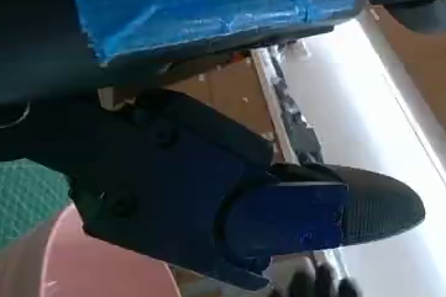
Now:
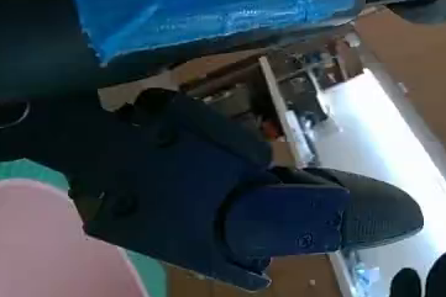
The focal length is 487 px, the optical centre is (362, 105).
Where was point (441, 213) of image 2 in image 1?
[404, 142]
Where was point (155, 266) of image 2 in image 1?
hidden
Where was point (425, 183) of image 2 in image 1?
[390, 112]
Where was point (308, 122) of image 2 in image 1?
[276, 45]
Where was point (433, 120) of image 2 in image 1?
[402, 50]
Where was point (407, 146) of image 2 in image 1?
[374, 74]
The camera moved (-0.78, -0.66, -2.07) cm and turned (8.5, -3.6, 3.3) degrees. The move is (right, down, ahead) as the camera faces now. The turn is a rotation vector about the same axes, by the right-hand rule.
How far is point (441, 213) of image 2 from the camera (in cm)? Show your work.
In image 1: (404, 142)
Lens distortion: small
With the camera's turn undone = (404, 142) rotated by (-8.5, 3.6, -3.3) degrees = (441, 213)
Shift in x = 441 − 441 = 0 px, too small to triangulate
Depth ≈ 249.9 cm
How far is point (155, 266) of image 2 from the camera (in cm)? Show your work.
In image 1: hidden, so can't triangulate
Depth ≈ 59.7 cm
